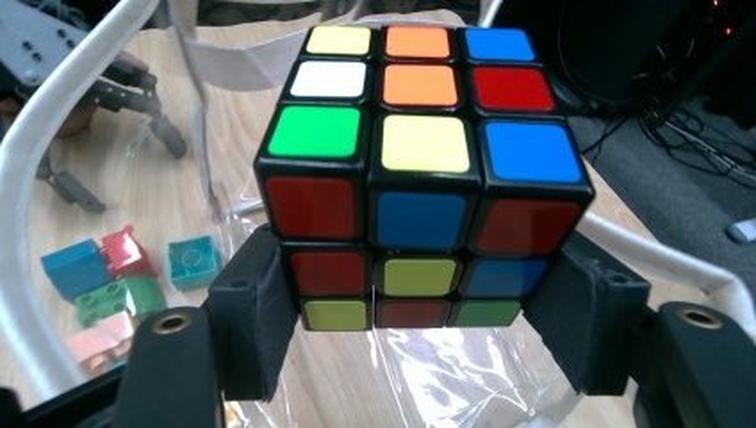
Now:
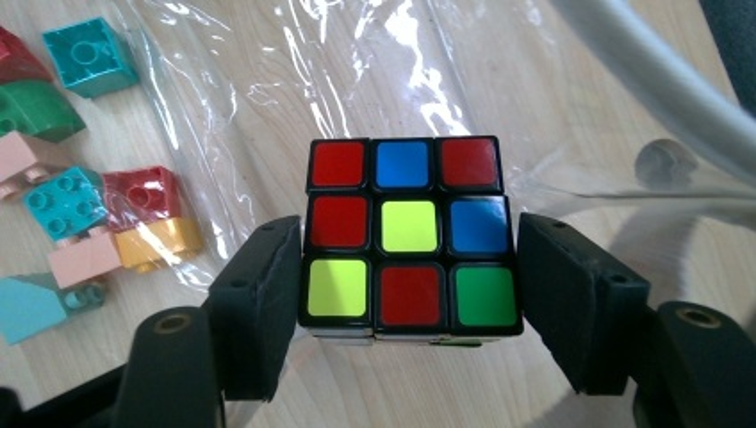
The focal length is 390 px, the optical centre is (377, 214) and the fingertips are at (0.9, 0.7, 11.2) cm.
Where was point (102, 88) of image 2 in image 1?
[194, 283]
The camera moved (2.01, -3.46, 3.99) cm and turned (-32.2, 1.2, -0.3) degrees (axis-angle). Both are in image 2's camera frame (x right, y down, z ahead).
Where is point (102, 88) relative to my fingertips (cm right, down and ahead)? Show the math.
In image 1: (194, 283)
Lens distortion: small
Without the rotation = (194, 283) rotated by (32.2, -1.2, 0.3) degrees = (172, 54)
Disparity in x = 172 - 102 = 70 px
Pixels from centre = 172 - 377 = -205 px
Depth = (focal length · move right - pixels from centre · move ahead) / disparity = (390 · 2.01 - (-205) · 3.99) / 70 = (783.9 - (-817.95)) / 70 = 1601.85 / 70 = 22.9 cm
Right of the camera ≈ -16.3 cm
Down from the camera ≈ -7.5 cm
From the fingertips = (right, down, depth) - fingertips = (-16.3, -7.5, 22.9) - (0.9, 0.7, 11.2) = (-17.2, -8.2, 11.7) cm
If I closed now, would that point be between the fingertips? no
